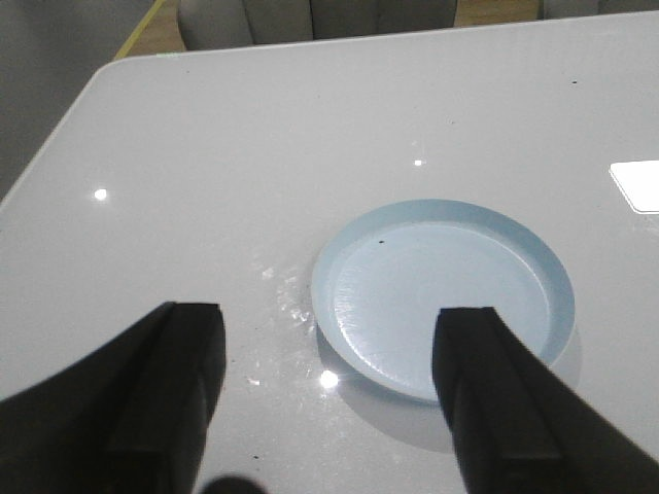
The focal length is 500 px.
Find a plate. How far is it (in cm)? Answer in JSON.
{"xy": [410, 259], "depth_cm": 41.4}
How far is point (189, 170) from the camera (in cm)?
53.4
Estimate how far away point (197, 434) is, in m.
0.09
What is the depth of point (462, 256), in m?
0.41
